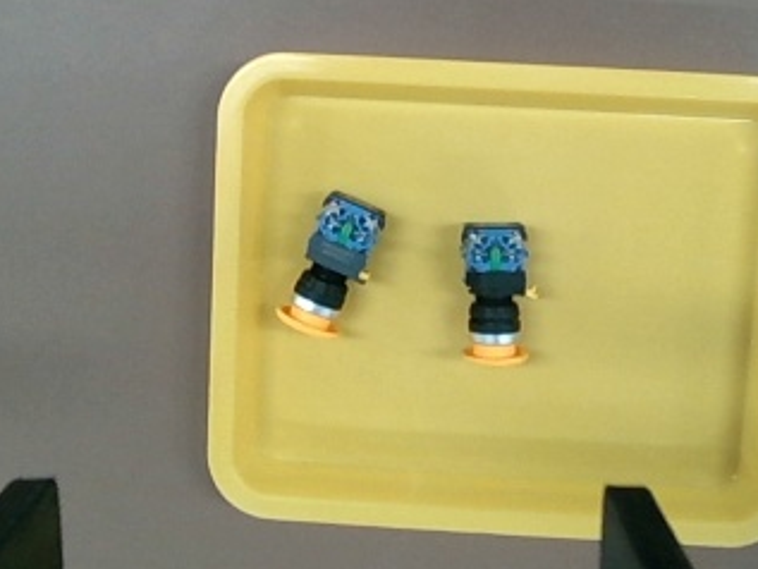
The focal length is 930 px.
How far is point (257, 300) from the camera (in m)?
0.538
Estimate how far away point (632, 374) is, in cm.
54.0
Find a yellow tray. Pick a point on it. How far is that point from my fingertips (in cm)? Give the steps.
Where the fingertips would meet: at (342, 508), depth ≈ 16.4 cm
Yellow tray: at (517, 80), depth ≈ 50.1 cm
Forward = object depth - fingertip depth = 50.1 - 16.4 = 33.7 cm
Right of the fingertips ≈ 7.3 cm
Down from the fingertips ≈ -10.9 cm
Distance = sqrt(forward^2 + right^2 + down^2) = sqrt(33.7^2 + 7.3^2 + (-10.9)^2) = 36.2 cm
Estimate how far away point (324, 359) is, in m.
0.546
